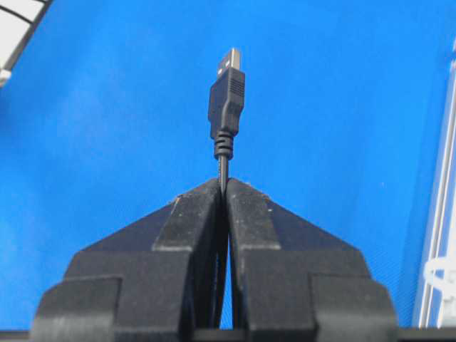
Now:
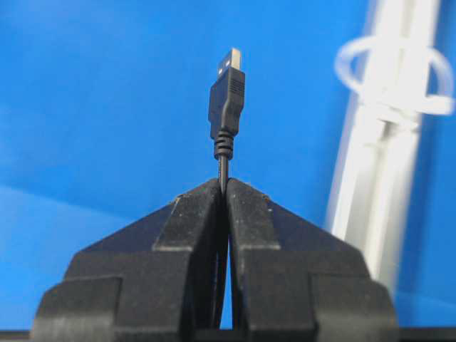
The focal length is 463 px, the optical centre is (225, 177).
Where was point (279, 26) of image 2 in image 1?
[343, 173]
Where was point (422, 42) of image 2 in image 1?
out of view
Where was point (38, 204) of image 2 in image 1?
out of view
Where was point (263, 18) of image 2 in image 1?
[326, 163]
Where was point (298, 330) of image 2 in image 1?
on the gripper
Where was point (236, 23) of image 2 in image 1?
[297, 166]
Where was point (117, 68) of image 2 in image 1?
hidden
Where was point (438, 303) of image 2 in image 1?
out of view
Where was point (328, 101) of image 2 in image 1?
[396, 268]
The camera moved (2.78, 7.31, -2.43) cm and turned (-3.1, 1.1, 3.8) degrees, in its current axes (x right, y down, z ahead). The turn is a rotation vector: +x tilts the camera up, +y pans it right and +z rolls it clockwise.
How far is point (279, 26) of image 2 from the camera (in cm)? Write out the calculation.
In image 1: (343, 173)
Lens distortion: small
Corrected for the turn = (343, 173) rotated by (3.1, -1.1, -3.8) degrees = (332, 140)
Disparity in y = 140 - 26 = 114 px
Pixels from centre = 140 - 177 = -37 px
Depth = (focal length * move down - pixels from centre * move ahead) / disparity = (463 * 7.31 - (-37) * (-2.43)) / 114 = (3384.53 - 89.91) / 114 = 3294.62 / 114 = 28.9 cm
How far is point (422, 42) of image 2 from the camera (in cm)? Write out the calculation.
In image 1: out of view, so can't triangulate
Depth ≈ 25.1 cm
